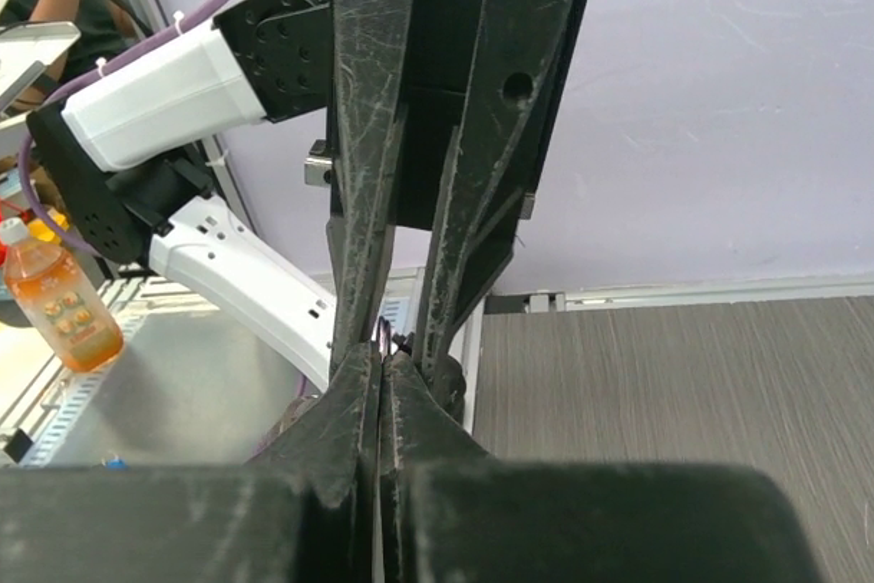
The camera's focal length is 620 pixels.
The distance from the camera to the orange bottle is 27.6 inches.
The orange bottle is roughly 2.9 inches across.
The longest measurement of the orange bottle is around 7.9 inches.
